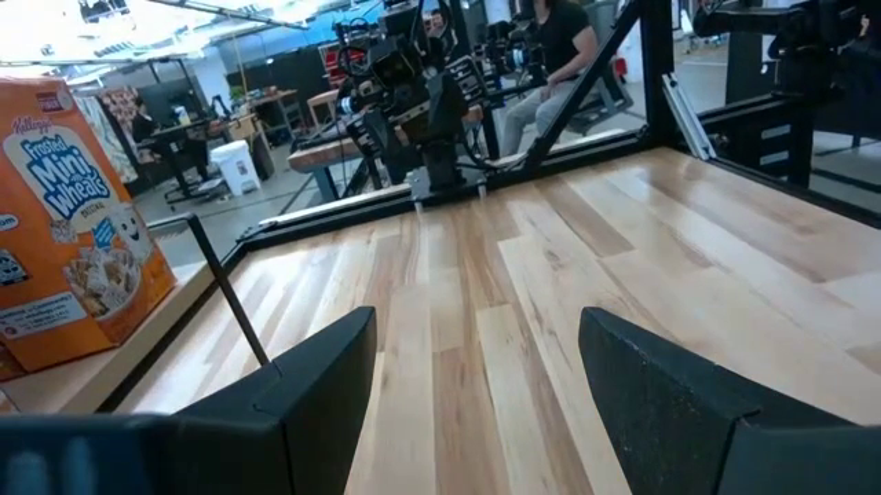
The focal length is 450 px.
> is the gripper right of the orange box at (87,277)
Yes.
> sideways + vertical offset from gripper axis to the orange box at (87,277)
Left 17.2 centimeters, then down 2.4 centimeters.
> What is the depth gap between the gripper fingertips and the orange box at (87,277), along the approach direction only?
8.7 centimeters.
